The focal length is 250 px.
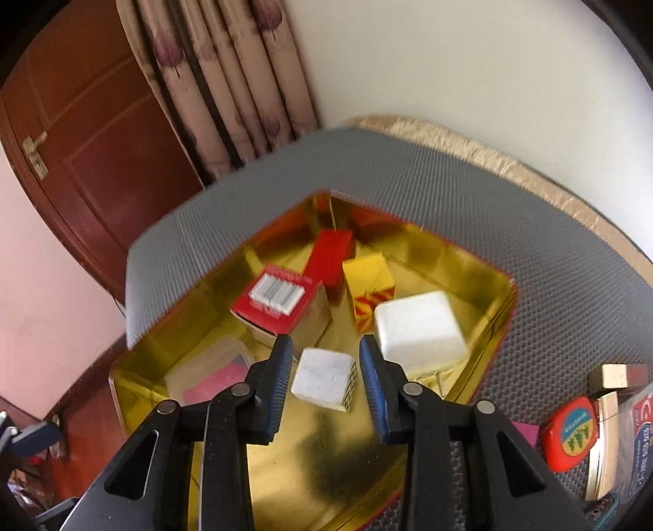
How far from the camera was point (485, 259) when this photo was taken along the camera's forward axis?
0.202 m

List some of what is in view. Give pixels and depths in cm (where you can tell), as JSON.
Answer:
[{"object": "red barcode box", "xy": [282, 302], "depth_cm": 15.0}, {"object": "gold lighter", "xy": [604, 417]}, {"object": "white cube", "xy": [325, 380], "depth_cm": 12.6}, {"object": "white plug adapter", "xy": [416, 327], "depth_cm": 14.6}, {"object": "red tape measure", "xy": [569, 433]}, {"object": "yellow box", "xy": [369, 282], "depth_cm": 17.0}]

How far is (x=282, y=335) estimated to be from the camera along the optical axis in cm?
11.1

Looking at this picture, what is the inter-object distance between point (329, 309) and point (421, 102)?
476mm

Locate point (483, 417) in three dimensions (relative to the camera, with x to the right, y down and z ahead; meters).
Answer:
(0.051, 0.046, 0.061)

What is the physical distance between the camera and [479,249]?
20.9cm

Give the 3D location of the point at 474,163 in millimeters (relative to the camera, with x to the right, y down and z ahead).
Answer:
(223, -172, 306)

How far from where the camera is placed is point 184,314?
0.160m

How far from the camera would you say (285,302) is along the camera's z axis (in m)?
0.150

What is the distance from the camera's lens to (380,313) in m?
0.156

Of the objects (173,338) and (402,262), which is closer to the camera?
(173,338)

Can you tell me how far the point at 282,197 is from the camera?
313mm

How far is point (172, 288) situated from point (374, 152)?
1.128 feet

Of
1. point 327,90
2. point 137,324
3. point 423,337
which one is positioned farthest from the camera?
point 327,90

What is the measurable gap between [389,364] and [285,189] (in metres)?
0.291

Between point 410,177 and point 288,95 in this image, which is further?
point 288,95

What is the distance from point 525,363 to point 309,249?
215 millimetres

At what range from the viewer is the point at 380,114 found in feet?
1.510
